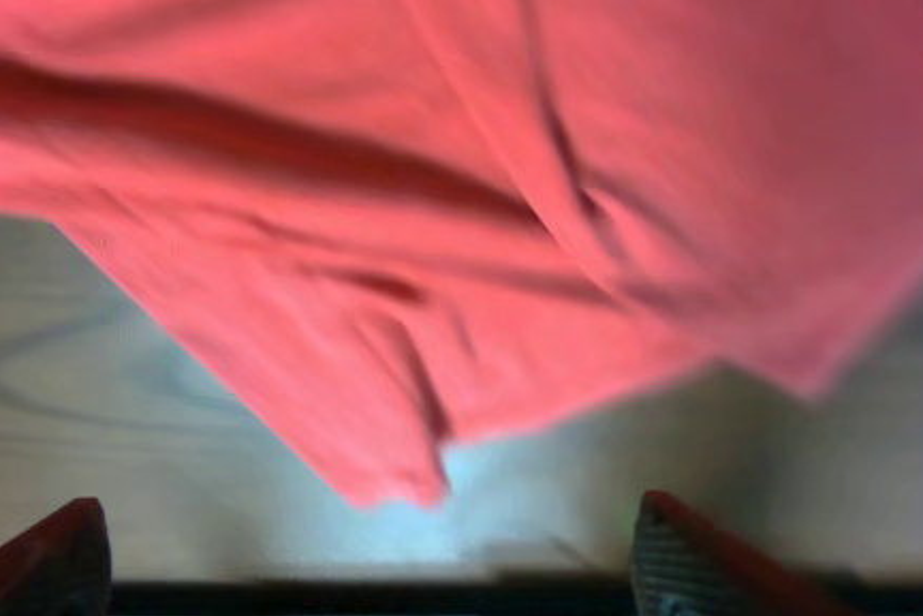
range to the red cloth located at (488, 163) from gripper tips: 202 millimeters.
